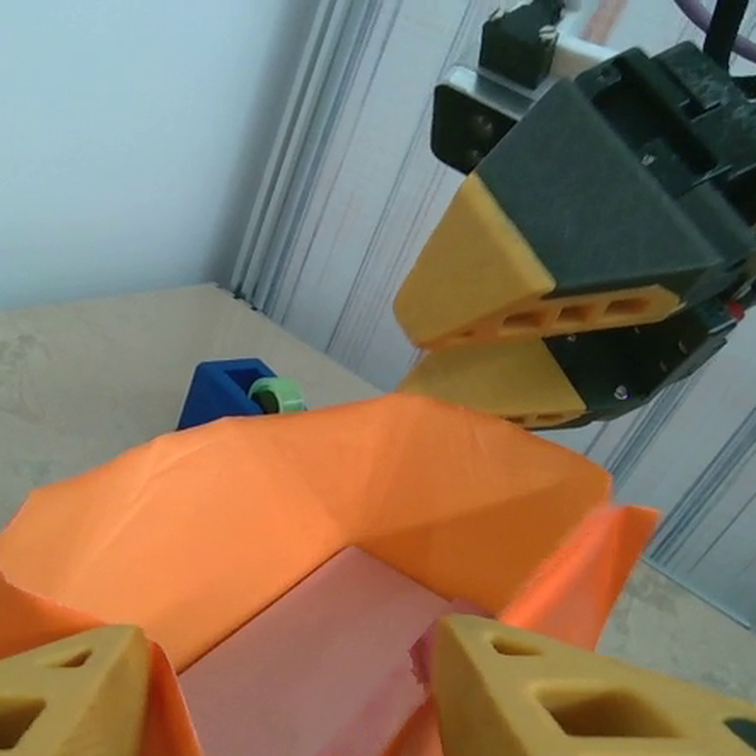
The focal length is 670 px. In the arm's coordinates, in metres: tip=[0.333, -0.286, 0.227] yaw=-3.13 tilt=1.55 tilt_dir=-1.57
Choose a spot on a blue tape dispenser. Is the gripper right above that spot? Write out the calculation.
Blue tape dispenser: pixel (231, 389)
Spot straight below the gripper: below the image
Error right in the image ~ 0.005 m
Error up in the image ~ 0.339 m
Image right, in the arm's axes = (cos(yaw), sin(yaw)) = (cos(-3.13), sin(-3.13)) = (-1.000, -0.012)
Image up, in the arm's axes = (-sin(yaw), cos(yaw)) = (0.012, -1.000)
Move = error right * image right + error up * image up = 0.005 * (-1.000, -0.012) + 0.339 * (0.012, -1.000) = (-0.001, -0.339) m
Target = tip + move = (0.333, -0.286) + (-0.001, -0.339) = (0.332, -0.625) m
Length of the move = sqrt((-0.001)**2 + (-0.339)**2) = 0.339 m
Lined up (within 0.02 m)? 0.339 >= 0.02, so no
